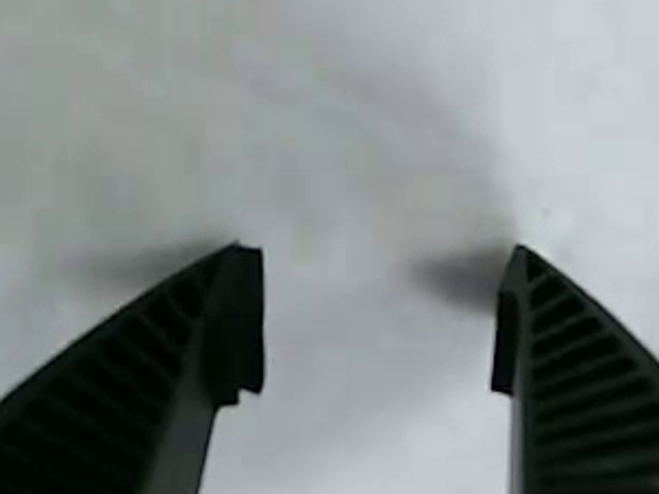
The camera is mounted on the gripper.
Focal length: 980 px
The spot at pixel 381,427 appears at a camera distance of 12.9 cm.
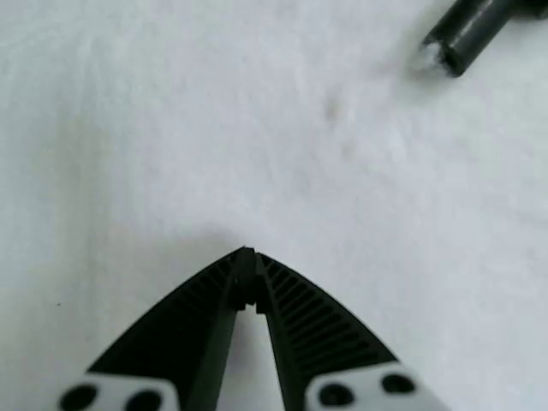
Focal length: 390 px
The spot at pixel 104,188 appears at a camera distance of 15.4 cm.
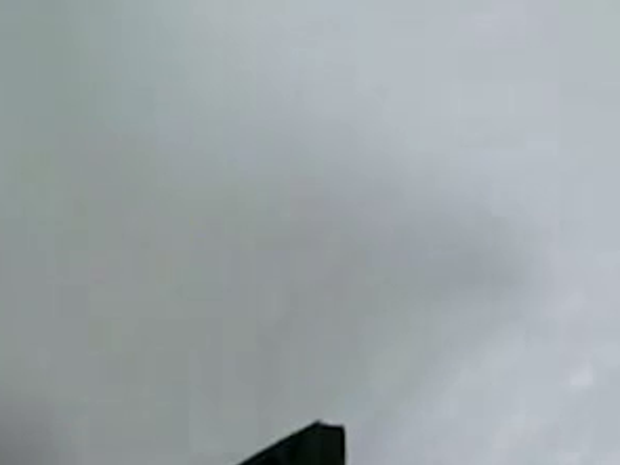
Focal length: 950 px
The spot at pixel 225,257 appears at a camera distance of 18.3 cm.
